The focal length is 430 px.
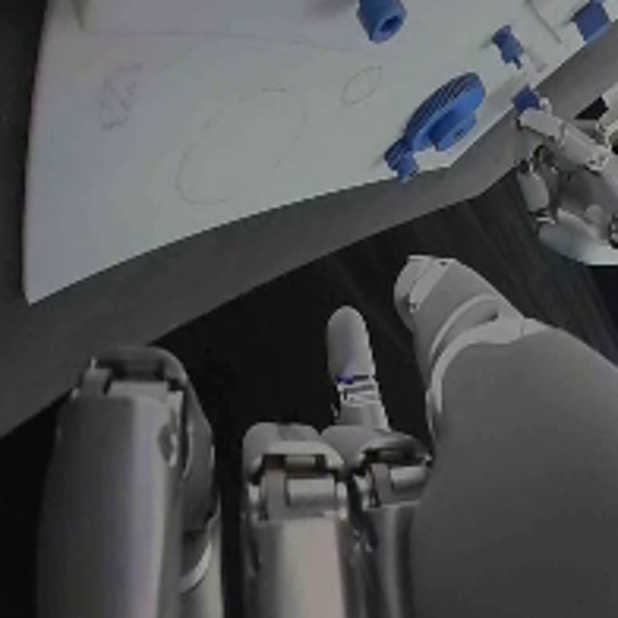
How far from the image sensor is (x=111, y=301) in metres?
0.227

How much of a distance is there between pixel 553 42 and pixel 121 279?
319 mm

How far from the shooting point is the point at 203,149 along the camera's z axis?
0.557ft

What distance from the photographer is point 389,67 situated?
198 millimetres

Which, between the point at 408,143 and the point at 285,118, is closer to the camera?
the point at 285,118

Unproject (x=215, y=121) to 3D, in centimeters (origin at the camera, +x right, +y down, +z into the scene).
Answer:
(-3.7, -5.6, 16.1)

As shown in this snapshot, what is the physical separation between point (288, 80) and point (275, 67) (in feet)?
0.040

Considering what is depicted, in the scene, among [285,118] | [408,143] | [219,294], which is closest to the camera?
[285,118]

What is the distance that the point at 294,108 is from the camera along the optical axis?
0.186m

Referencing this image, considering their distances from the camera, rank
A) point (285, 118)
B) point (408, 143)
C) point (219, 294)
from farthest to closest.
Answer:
point (219, 294) → point (408, 143) → point (285, 118)

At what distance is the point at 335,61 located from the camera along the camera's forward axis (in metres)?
0.171

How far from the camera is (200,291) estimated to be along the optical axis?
1.005 feet

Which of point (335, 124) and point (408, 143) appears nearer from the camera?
point (335, 124)

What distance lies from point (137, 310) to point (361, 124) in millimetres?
156

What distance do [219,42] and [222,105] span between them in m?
0.029

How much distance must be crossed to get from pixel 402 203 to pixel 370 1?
1.202ft

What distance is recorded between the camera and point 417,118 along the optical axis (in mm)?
263

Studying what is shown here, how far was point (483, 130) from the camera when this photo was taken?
0.386 meters

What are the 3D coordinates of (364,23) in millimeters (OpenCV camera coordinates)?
(12, -68, 119)

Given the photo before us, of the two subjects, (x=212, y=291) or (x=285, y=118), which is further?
(x=212, y=291)

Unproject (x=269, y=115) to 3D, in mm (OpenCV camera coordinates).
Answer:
(-19, -65, 178)

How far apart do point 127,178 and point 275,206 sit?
0.379 ft

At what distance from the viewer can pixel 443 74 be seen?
236 millimetres
